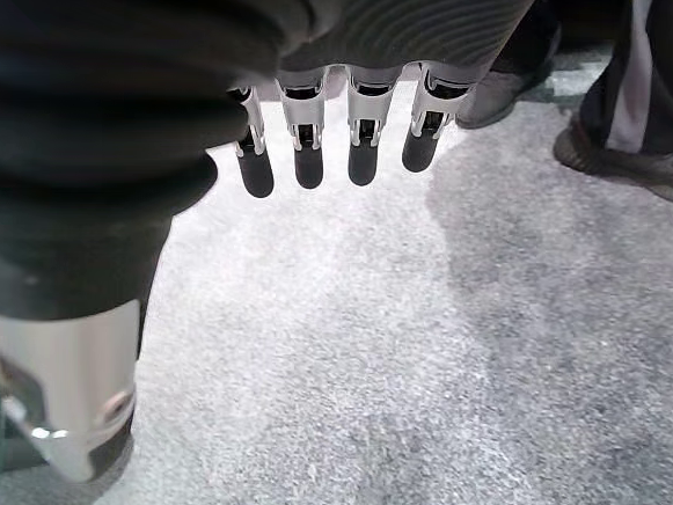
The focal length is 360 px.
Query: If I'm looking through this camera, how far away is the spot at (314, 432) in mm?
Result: 494
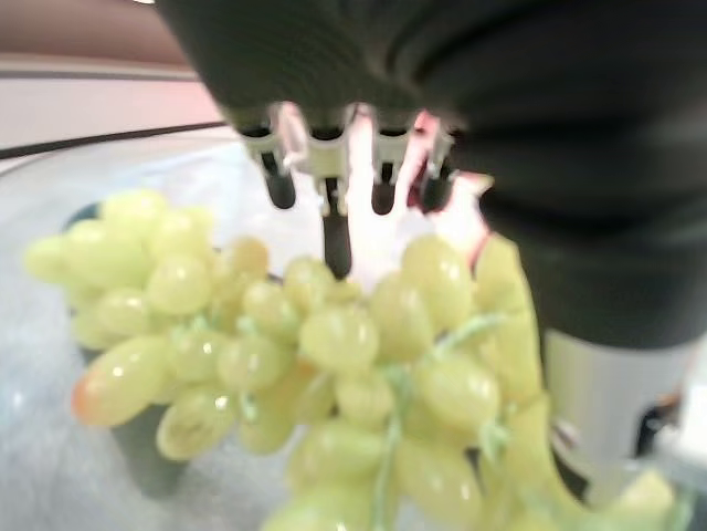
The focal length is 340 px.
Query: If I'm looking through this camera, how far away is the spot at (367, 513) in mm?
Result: 101
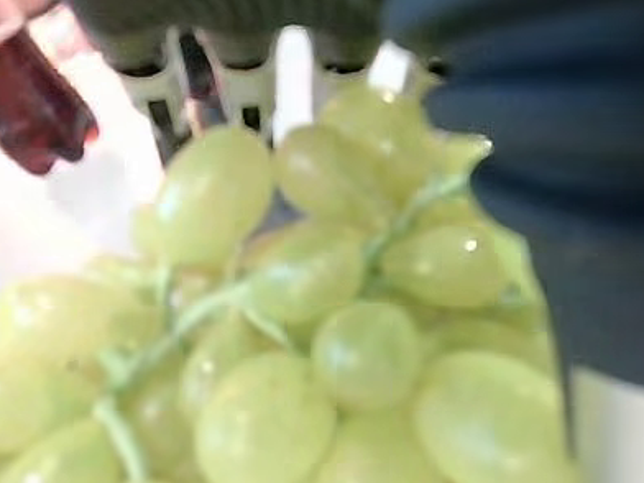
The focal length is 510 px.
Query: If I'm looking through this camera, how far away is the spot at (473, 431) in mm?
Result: 89
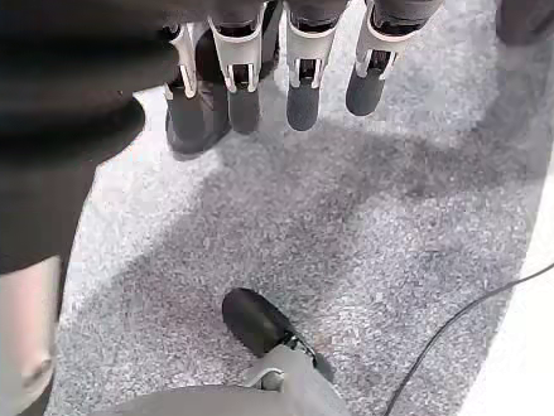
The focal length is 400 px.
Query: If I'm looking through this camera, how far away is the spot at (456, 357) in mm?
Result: 589
